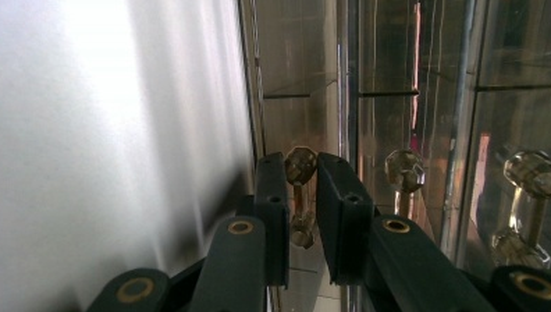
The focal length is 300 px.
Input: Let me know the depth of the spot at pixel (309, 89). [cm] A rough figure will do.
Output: Depth: 10 cm.
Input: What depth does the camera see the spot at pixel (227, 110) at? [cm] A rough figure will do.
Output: I'd say 9 cm.
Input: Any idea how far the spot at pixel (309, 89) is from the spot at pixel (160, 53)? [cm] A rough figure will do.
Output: The distance is about 5 cm.
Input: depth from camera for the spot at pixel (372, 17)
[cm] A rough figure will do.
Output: The camera is 9 cm from the spot at pixel (372, 17).
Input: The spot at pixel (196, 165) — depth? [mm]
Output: Estimated at 80 mm.
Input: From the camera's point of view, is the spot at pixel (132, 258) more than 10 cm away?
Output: no
